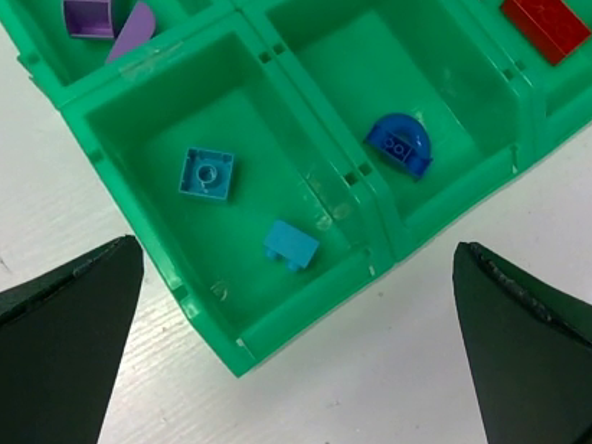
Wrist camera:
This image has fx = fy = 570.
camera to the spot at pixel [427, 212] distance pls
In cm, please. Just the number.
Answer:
35.2
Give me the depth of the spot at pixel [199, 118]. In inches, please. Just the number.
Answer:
15.7
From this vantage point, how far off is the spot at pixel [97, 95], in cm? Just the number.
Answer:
31.9
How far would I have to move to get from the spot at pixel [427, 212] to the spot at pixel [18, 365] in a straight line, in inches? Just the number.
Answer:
11.4
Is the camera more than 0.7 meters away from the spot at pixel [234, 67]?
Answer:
No
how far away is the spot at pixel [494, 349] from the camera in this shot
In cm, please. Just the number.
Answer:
11.7
